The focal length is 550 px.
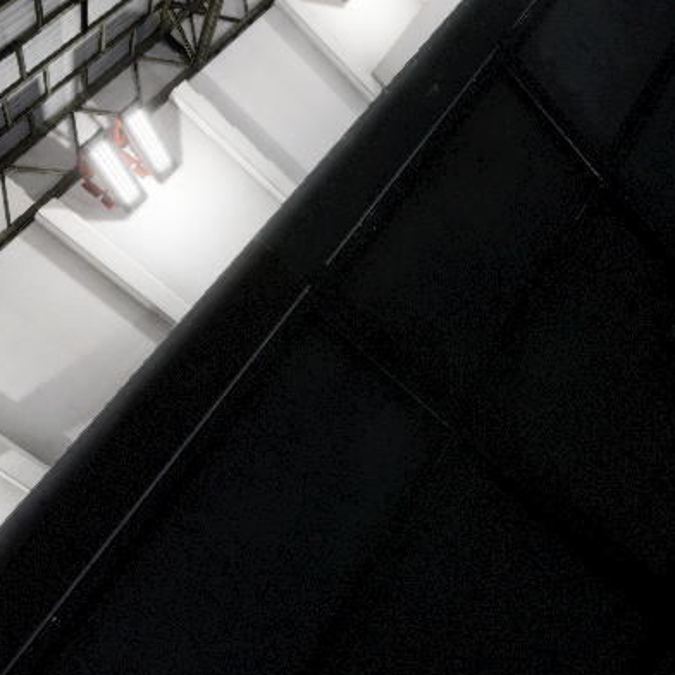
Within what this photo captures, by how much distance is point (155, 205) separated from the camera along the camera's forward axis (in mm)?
12249

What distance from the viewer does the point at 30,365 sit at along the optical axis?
1075 cm

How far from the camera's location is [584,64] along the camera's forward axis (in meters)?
3.70

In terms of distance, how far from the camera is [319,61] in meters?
14.6

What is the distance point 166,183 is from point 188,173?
1.87 feet

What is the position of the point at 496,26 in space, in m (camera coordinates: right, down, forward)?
(0.95, -1.83, 3.34)

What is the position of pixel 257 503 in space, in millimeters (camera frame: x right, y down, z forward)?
(-340, 719, 2344)

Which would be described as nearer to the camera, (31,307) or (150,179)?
(31,307)

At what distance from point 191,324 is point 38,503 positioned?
0.86 meters

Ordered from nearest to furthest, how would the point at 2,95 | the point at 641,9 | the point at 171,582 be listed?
the point at 171,582 → the point at 641,9 → the point at 2,95

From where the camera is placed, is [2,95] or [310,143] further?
[310,143]

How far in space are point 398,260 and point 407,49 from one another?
1281 cm

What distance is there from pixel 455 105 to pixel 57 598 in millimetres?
2984

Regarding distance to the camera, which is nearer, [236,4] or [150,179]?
[150,179]

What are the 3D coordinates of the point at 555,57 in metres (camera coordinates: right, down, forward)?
(1.41, -1.79, 3.59)

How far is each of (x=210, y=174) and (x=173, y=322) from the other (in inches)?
142

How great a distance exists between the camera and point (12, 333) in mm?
10737

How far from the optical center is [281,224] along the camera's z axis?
256 cm

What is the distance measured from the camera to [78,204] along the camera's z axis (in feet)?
38.1

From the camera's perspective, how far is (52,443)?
10.7 metres

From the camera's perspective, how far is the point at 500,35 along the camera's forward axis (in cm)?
334

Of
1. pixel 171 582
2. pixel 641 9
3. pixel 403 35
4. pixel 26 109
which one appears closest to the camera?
pixel 171 582

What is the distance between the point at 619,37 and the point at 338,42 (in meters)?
12.2
